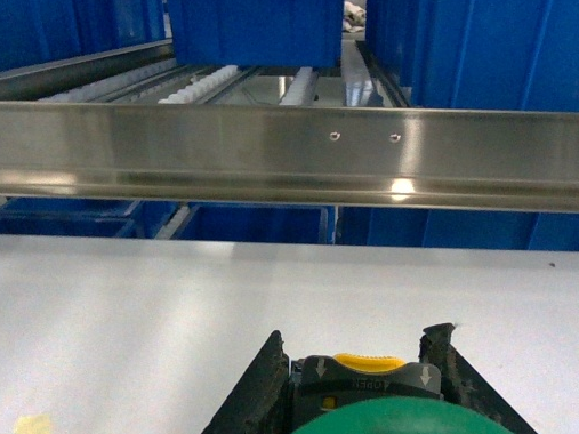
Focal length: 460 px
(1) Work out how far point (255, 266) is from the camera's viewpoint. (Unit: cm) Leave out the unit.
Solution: 51.1
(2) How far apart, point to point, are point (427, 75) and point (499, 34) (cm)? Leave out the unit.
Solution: 6.8
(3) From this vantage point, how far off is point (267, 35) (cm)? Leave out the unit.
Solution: 87.3
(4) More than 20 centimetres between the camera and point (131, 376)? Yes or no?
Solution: Yes
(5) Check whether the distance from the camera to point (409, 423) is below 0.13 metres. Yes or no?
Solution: Yes
